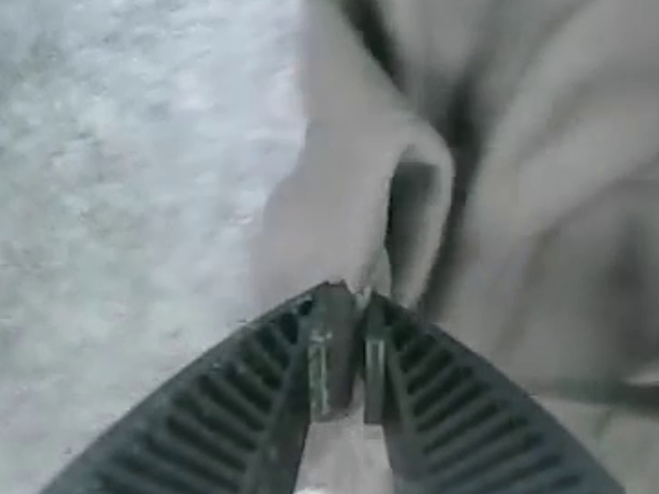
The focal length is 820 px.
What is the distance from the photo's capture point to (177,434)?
0.327 ft

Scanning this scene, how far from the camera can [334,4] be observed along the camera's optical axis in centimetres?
14.3

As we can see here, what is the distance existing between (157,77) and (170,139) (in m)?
0.01

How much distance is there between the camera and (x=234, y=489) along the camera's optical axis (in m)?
0.09

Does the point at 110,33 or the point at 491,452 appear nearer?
the point at 491,452

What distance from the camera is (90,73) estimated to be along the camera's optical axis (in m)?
0.16

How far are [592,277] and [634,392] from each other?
3.0 cm

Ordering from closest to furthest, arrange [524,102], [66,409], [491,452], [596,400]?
[491,452]
[524,102]
[596,400]
[66,409]

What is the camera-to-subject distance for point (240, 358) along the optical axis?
11.4 cm

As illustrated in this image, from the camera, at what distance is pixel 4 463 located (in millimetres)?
219

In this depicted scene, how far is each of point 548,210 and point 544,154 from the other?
0.042 feet

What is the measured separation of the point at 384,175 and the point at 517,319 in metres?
0.05

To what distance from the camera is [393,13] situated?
0.462 ft

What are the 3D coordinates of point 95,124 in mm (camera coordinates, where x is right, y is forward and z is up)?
(-46, 168, 24)

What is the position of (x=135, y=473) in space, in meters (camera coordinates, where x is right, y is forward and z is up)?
(-0.021, 0.094, -0.024)

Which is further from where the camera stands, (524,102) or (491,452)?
(524,102)

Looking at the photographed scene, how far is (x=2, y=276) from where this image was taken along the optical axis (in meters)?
0.19

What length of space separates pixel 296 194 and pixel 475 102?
41 millimetres

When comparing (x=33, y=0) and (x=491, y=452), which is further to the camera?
(x=33, y=0)

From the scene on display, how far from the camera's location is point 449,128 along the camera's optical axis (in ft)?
0.50

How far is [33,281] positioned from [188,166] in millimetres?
47

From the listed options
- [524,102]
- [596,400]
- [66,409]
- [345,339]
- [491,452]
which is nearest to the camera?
[491,452]

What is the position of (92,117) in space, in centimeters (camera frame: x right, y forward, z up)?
(-4.7, 16.7, 2.6)
